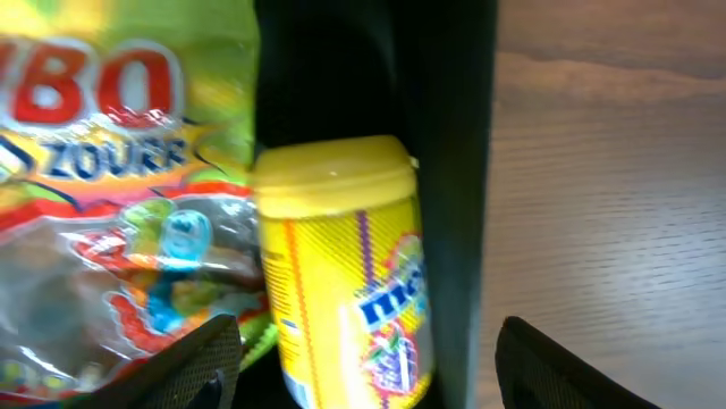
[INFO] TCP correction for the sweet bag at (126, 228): Left by 85 mm, up by 7 mm.
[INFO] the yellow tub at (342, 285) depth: 115 mm.
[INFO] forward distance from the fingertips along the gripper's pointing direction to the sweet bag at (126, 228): 42 mm.
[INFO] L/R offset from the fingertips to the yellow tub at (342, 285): Left by 7 mm.
